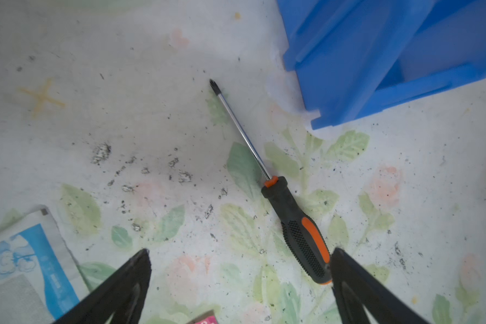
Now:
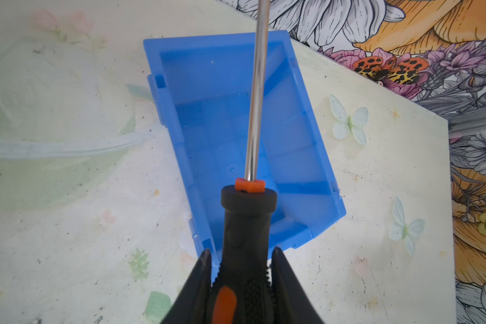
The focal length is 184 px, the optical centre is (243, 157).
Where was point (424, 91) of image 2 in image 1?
out of view
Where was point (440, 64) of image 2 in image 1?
out of view
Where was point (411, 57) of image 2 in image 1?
out of view
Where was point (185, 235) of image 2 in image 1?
[274, 79]
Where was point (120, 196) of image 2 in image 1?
[191, 11]
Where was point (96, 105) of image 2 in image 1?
out of view
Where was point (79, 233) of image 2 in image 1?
[145, 51]
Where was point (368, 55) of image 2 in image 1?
out of view
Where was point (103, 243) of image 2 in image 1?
[175, 70]
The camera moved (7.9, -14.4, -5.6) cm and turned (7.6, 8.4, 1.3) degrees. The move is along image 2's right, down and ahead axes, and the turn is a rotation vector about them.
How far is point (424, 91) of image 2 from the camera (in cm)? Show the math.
In image 1: out of view, so can't triangulate
Depth by eye ≈ 45.6 cm
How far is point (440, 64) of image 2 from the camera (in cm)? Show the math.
In image 1: out of view, so can't triangulate
Depth by eye ≈ 37.8 cm
